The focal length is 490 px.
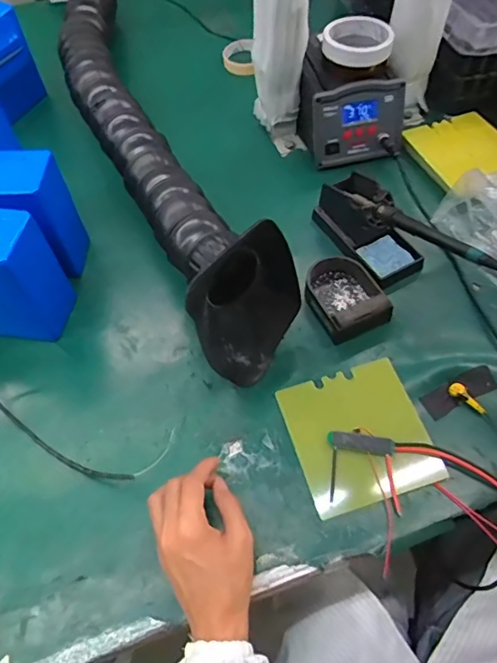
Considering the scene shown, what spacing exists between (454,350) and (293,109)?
0.447 meters

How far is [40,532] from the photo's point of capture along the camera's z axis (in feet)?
1.576

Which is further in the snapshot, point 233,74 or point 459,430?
point 233,74

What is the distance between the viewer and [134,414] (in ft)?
1.789

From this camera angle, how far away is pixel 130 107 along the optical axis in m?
0.675

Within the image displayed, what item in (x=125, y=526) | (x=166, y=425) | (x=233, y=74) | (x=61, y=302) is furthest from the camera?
(x=233, y=74)

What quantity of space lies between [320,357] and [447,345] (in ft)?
0.500

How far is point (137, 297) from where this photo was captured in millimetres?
642

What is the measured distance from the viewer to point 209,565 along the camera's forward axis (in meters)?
0.405

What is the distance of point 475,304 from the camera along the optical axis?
60.7 cm

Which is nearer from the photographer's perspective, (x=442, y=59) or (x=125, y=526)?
(x=125, y=526)

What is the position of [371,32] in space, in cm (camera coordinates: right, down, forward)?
(17.9, -43.4, 71.8)

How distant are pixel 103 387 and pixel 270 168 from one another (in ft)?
1.442

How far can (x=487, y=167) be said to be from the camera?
799mm

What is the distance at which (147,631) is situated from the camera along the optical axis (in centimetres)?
43.2

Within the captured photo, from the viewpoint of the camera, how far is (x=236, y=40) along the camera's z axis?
0.987m

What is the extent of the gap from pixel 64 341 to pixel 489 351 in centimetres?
50.7

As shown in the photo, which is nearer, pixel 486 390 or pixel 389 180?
pixel 486 390

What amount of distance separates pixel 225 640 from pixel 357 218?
473mm

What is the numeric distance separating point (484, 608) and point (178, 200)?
23.06 inches

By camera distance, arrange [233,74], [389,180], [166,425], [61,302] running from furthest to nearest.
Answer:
1. [233,74]
2. [389,180]
3. [61,302]
4. [166,425]

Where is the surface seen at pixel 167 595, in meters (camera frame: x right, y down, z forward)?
(-0.073, 0.238, 0.446)

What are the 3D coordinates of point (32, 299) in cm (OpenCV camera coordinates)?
(-23.6, -3.5, 54.0)
